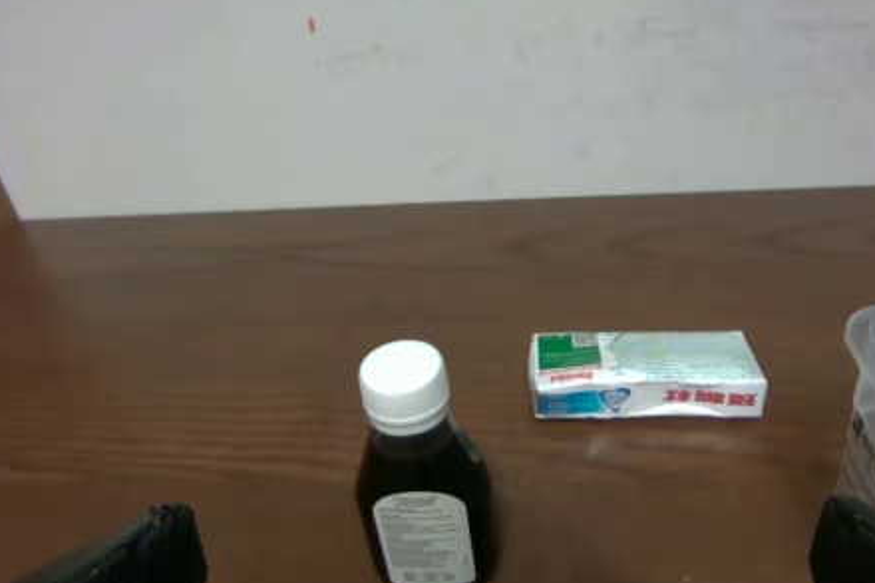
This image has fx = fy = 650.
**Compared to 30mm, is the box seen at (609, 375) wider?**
yes

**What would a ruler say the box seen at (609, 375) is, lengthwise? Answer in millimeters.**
119mm

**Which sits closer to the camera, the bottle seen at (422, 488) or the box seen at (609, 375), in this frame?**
the bottle

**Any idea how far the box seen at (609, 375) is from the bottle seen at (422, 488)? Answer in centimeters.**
13.6cm

